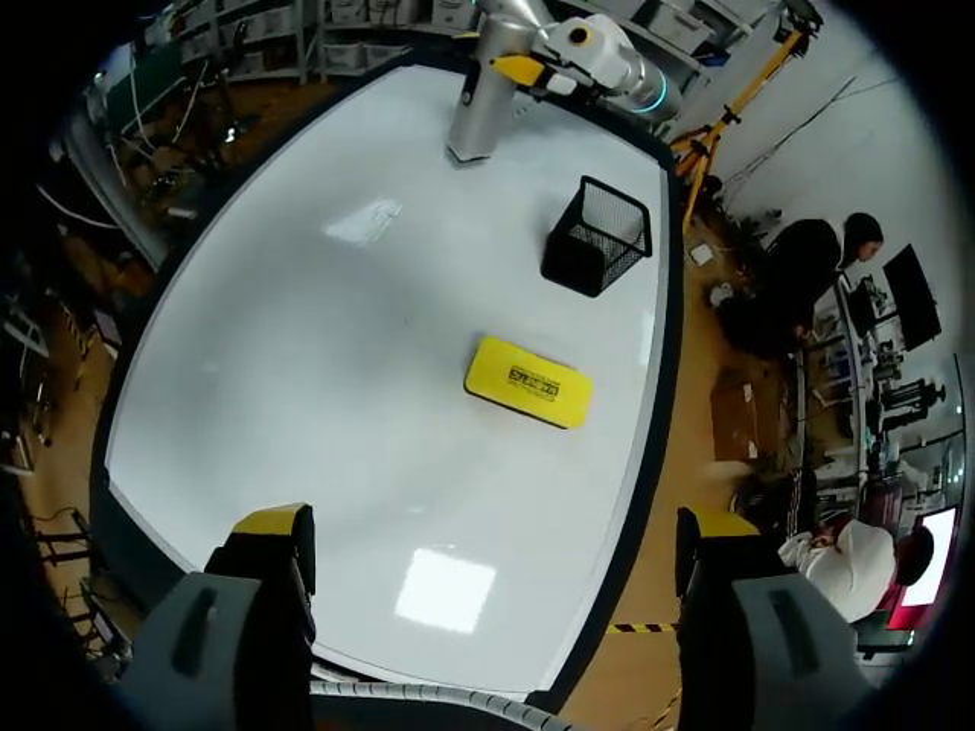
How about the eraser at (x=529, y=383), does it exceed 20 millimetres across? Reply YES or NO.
YES

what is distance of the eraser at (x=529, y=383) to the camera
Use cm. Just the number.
27.1

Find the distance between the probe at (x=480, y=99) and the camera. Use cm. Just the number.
23.3

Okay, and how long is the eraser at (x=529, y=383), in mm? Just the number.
110

